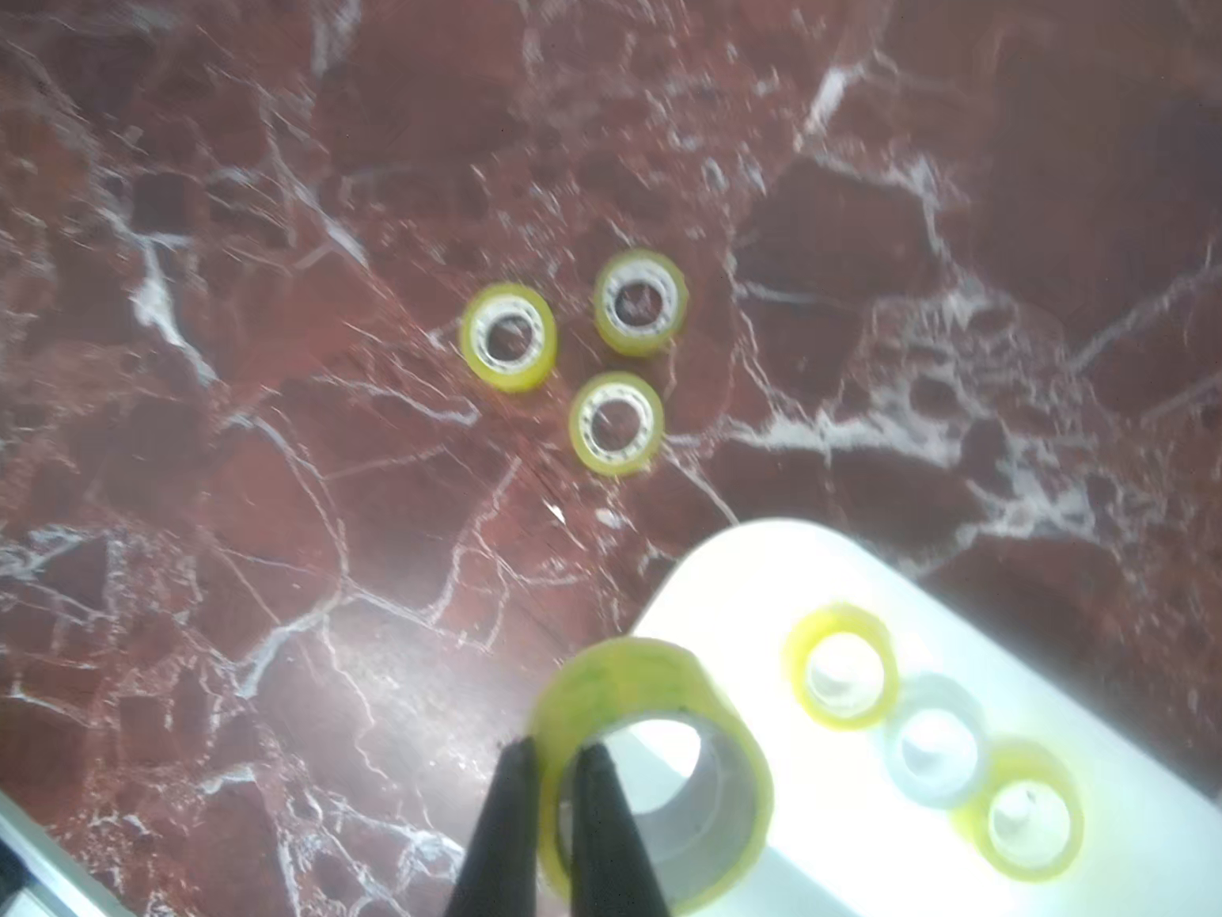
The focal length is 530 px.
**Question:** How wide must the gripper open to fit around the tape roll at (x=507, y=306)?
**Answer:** 4.9 centimetres

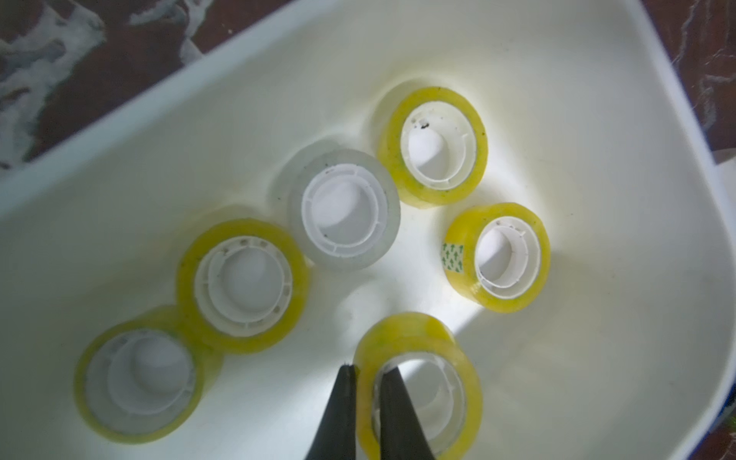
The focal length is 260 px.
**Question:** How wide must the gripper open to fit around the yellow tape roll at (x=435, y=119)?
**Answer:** 4.9 centimetres

